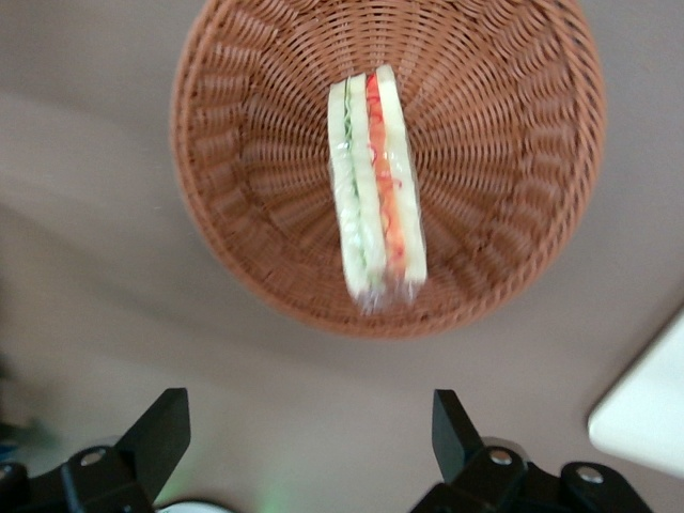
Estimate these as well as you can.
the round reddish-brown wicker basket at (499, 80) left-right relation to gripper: Right
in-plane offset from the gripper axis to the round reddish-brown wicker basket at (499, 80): Right 12 cm / up 16 cm
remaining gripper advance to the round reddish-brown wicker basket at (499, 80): 16 cm
